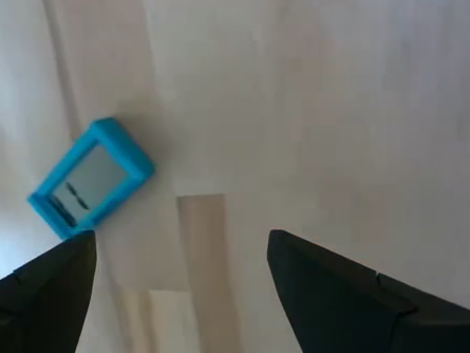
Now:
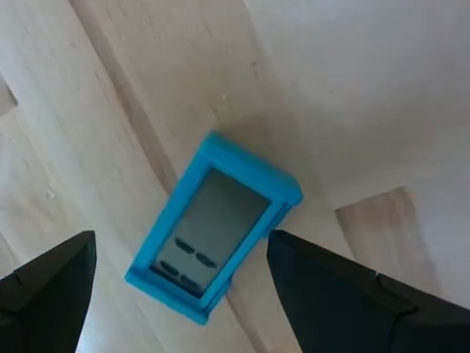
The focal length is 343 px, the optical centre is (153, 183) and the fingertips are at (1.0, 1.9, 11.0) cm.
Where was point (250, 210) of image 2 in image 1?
[115, 178]
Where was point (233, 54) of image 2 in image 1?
[136, 69]
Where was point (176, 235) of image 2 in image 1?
[67, 180]
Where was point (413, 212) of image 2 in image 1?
[224, 215]
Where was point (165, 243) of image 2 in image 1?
[59, 183]
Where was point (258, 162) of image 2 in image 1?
[131, 148]
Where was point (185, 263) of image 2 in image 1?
[69, 201]
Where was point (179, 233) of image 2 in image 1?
[69, 179]
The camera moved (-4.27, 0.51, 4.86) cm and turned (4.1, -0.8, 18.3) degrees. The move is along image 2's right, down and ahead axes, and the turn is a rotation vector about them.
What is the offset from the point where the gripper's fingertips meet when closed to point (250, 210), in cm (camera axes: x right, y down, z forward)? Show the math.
Match in image 1: (115, 178)
Lens distortion: small
Without the rotation = (115, 178) rotated by (-4.1, 0.8, -18.3) degrees = (124, 214)
Disparity in x = 124 − 250 = -126 px
Pixels from centre = 124 − 153 = -29 px
Depth = (focal length × move right − pixels from centre × move ahead) ÷ disparity = (343 × (-4.27) − (-29) × 4.86) ÷ (-126) = (-1464.61 − (-140.94)) ÷ (-126) = -1323.67 ÷ (-126) = 10.5 cm
Right of the camera = (x − centre x) × depth ÷ focal length = (250 − 153) × 10.5 ÷ 343 = 3.0 cm
Down from the camera = (y − centre y) × depth ÷ focal length = (210 − 183) × 10.5 ÷ 343 = 0.8 cm
From the fingertips = (right, down, depth) − fingertips = (3.0, 0.8, 10.5) − (1.0, 1.9, 11.0) = (2.0, -1.1, -0.5) cm
Between the fingers? maybe
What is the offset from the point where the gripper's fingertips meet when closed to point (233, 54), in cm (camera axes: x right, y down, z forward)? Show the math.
Match in image 1: (136, 69)
Lens distortion: small
Without the rotation = (136, 69) rotated by (-4.1, 0.8, -18.3) degrees = (111, 105)
Disparity in x = 111 − 233 = -122 px
Pixels from centre = 111 − 153 = -42 px
Depth = (focal length × move right − pixels from centre × move ahead) ÷ disparity = (343 × (-4.27) − (-42) × 4.86) ÷ (-122) = (-1464.61 − (-204.12)) ÷ (-122) = -1260.49 ÷ (-122) = 10.3 cm
Right of the camera = (x − centre x) × depth ÷ focal length = (233 − 153) × 10.3 ÷ 343 = 2.4 cm
Down from the camera = (y − centre y) × depth ÷ focal length = (54 − 183) × 10.3 ÷ 343 = -3.9 cm
From the fingertips = (right, down, depth) − fingertips = (2.4, -3.9, 10.3) − (1.0, 1.9, 11.0) = (1.4, -5.8, -0.7) cm
Between the fingers? no
